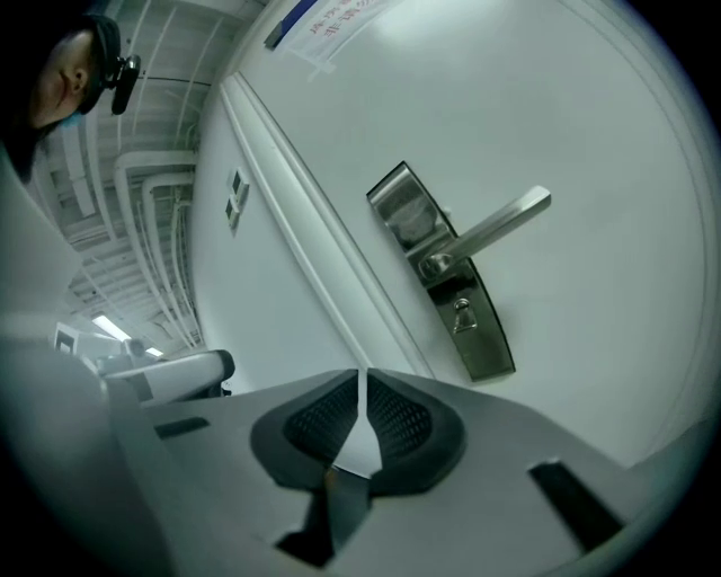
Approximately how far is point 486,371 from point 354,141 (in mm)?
386

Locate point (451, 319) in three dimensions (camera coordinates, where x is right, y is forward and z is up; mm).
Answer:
(118, 209, -41)

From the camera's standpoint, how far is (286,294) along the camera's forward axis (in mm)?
409

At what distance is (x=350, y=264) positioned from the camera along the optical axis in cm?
27.4

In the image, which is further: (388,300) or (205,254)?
(205,254)

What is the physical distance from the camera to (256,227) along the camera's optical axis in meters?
0.400

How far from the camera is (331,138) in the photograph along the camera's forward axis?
217 millimetres

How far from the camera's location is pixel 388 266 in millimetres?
242

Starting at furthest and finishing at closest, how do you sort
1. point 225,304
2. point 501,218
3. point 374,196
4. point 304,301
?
1. point 225,304
2. point 304,301
3. point 374,196
4. point 501,218

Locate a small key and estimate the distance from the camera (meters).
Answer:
[459, 318], 0.200 meters

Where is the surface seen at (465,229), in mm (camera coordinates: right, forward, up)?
(120, 174, 68)

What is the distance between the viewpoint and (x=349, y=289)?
28.0cm

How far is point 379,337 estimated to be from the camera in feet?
0.919

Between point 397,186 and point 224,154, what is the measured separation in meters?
0.662

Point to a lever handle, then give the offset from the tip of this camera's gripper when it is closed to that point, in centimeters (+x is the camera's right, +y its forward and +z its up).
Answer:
(501,225), offset (11.9, 0.3, 10.3)

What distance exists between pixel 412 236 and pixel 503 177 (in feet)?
0.410

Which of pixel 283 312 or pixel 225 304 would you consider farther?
pixel 225 304

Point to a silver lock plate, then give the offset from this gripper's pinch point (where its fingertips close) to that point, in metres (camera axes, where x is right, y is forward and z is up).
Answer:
(439, 271), offset (0.080, 0.045, 0.069)

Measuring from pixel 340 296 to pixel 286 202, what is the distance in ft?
0.679

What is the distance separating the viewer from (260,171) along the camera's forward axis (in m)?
0.296
